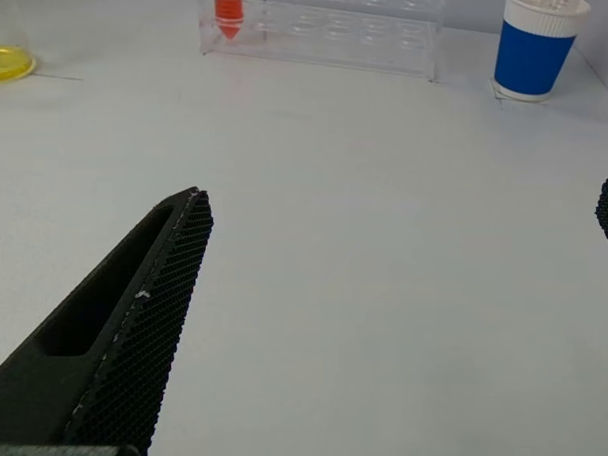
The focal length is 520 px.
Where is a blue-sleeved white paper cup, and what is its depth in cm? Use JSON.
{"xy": [541, 29], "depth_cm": 45.4}
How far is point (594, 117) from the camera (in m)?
0.496
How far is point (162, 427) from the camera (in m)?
0.214
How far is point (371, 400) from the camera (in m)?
0.234
